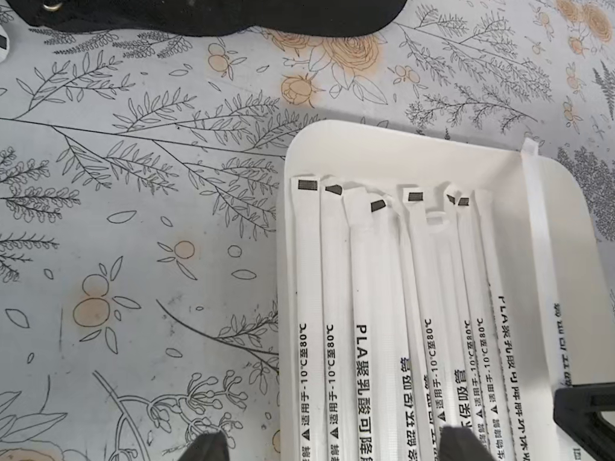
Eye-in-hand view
To be in line with the printed white tube located at (306, 185), the fingertips should slide 1 cm left.
Along the tool axis, the printed white tube located at (306, 185) sits beyond the tool tip by 13 cm.
